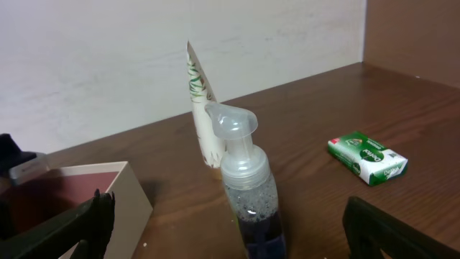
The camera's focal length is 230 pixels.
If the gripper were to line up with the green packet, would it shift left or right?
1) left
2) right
2
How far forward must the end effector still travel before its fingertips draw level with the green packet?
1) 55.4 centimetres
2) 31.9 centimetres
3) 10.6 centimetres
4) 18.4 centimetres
4
